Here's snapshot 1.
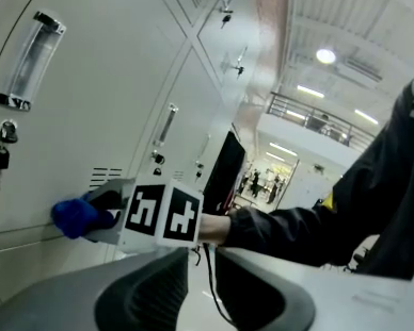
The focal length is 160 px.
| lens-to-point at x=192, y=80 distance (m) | 0.397 |
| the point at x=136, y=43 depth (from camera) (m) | 0.211 |
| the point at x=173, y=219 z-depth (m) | 0.145 |
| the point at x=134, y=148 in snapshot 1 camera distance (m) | 0.306 |
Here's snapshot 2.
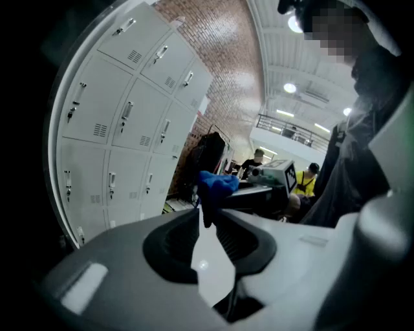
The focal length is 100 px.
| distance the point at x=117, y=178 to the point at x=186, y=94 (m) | 0.758 |
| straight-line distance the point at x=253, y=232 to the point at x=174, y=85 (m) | 0.789 |
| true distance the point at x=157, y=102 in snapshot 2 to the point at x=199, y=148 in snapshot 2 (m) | 0.877 |
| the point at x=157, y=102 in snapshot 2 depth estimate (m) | 0.508 |
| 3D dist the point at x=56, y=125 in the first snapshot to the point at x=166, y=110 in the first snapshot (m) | 0.234 |
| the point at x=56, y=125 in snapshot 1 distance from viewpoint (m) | 0.156 |
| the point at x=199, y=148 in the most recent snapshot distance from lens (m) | 1.344 |
